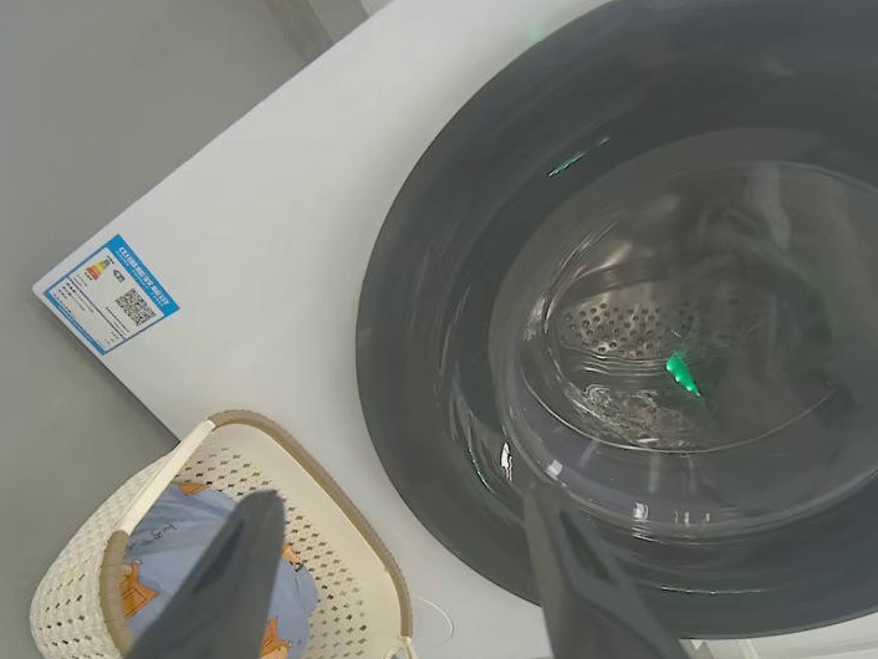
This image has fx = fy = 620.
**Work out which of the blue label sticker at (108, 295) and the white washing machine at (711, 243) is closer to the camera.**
white washing machine

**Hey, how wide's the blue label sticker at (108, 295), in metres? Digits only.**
0.063

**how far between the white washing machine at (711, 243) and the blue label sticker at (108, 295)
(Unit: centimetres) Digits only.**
42.9

